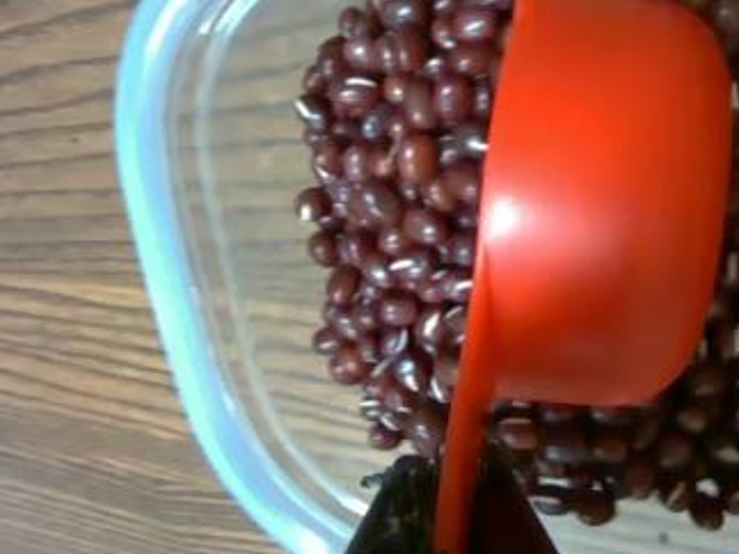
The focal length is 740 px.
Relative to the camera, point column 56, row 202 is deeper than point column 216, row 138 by four centimetres.
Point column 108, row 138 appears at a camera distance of twenty-two centimetres.
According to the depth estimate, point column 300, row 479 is twenty-four centimetres from the camera.
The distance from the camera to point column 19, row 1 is twenty-one centimetres.
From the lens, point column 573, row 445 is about twelve centimetres away.
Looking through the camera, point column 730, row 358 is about twelve centimetres away.
